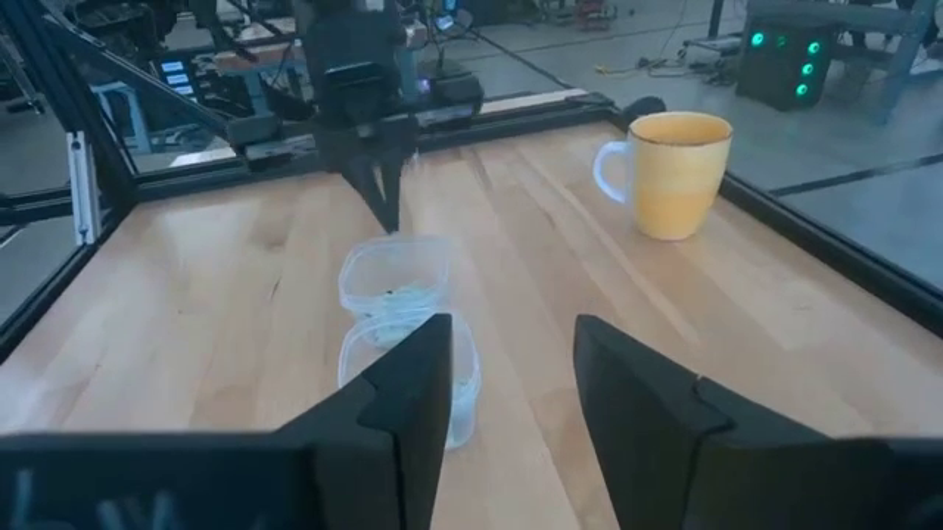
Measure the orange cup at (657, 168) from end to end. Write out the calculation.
Physical span ≈ 11.4 cm
Edge pixels: (600, 149), (717, 188)
Apparent span = sqrt((717 - 600)^2 + (188 - 149)^2) = 123 px
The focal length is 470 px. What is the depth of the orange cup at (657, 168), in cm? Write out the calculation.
Depth = focal length * physical span / apparent span = 470 * 11.4 / 123 = 43.6 cm
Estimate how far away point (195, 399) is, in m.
0.358
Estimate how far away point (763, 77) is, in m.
3.580
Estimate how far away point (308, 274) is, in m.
0.488
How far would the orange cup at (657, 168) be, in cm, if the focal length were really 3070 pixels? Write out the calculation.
Depth = focal length * physical span / apparent span = 3070 * 11.4 / 123 = 284.5 cm
